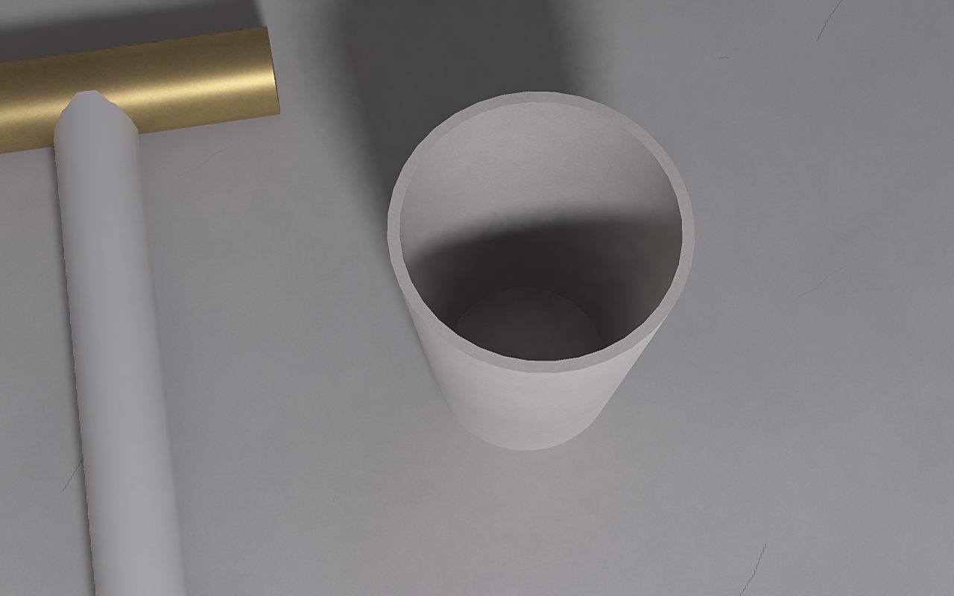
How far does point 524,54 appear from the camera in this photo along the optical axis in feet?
1.86

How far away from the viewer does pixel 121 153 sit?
1.729ft

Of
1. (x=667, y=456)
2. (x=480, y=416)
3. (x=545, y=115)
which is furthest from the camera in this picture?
(x=667, y=456)

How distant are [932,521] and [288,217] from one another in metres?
0.21

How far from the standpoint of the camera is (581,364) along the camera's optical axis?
424 mm

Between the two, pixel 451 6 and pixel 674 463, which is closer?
pixel 674 463

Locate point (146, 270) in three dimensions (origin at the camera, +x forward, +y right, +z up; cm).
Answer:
(51.8, -9.5, 0.8)

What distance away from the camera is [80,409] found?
1.647 feet

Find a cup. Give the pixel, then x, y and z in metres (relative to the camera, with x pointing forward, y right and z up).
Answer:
(537, 259), at (0.519, 0.017, 0.011)

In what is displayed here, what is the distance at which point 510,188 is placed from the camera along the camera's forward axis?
1.586 ft

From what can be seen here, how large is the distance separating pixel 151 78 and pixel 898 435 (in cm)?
24.1

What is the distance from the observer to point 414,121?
0.56 meters

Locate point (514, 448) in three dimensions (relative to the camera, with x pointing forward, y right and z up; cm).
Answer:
(51.7, 1.1, -4.3)

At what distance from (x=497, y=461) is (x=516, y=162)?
0.308ft

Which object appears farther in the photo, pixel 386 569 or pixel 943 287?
pixel 943 287

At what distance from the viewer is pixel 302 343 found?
1.740ft

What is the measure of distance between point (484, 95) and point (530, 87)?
0.01m

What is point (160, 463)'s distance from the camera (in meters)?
0.49
